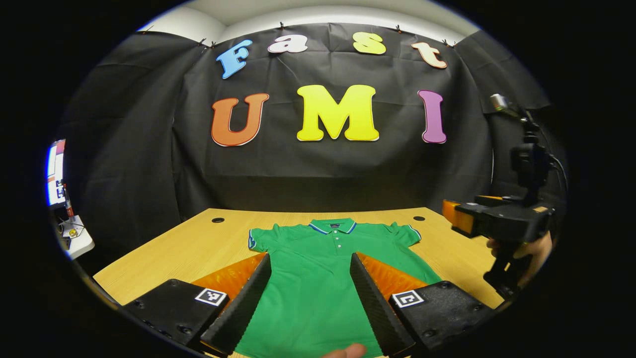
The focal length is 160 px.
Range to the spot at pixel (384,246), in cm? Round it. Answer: From the viewpoint of this photo, the spot at pixel (384,246) is 35 centimeters away.
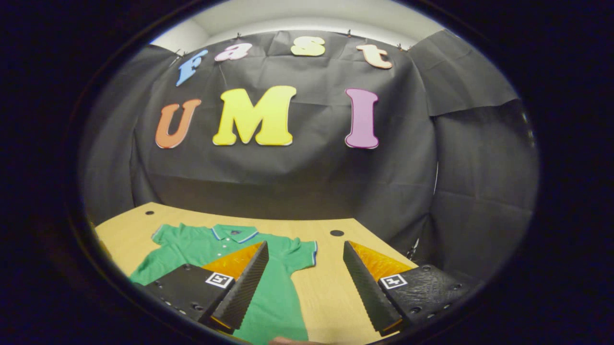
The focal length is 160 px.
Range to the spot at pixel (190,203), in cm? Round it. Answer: From the viewpoint of this photo, the spot at pixel (190,203) is 56 centimeters away.
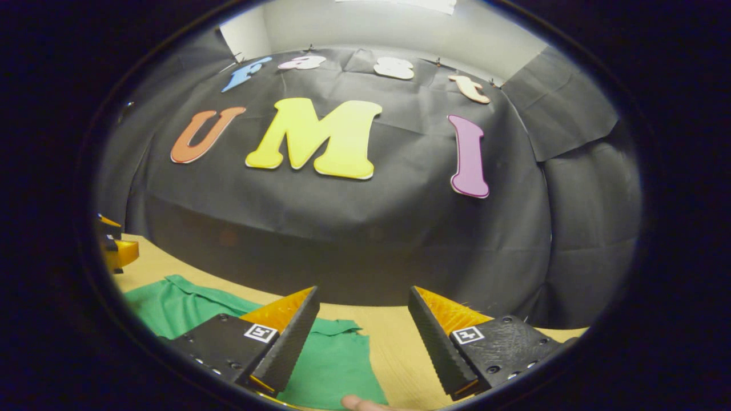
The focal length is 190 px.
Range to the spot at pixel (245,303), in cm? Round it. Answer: From the viewpoint of this photo, the spot at pixel (245,303) is 26 centimeters away.
